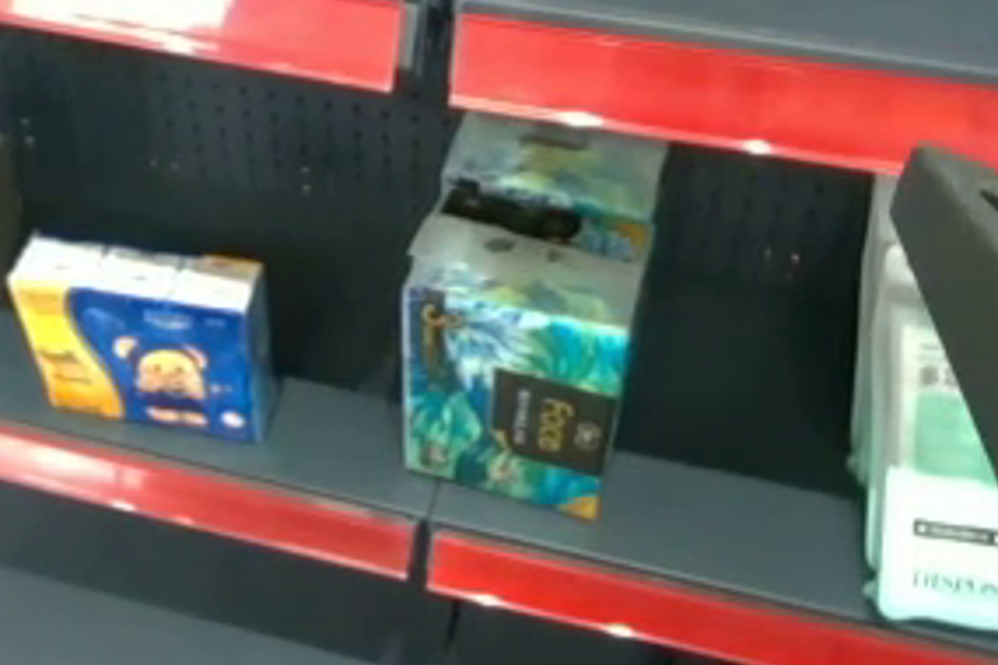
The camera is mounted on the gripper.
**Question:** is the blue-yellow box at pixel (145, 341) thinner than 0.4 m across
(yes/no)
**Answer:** Yes

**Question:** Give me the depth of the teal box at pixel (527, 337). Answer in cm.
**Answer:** 65.9 cm

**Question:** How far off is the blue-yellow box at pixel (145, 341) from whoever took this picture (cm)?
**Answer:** 74.3 cm

